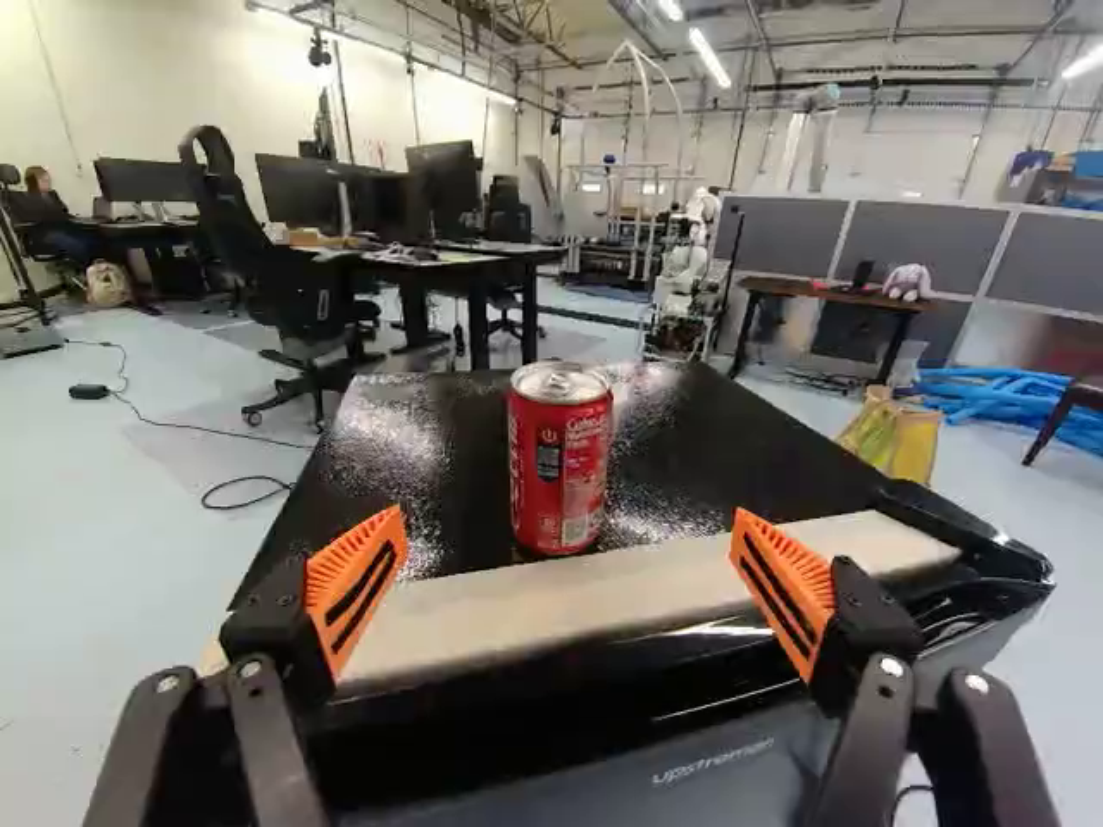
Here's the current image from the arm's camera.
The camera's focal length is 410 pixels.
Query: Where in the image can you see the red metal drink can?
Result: <562, 460>
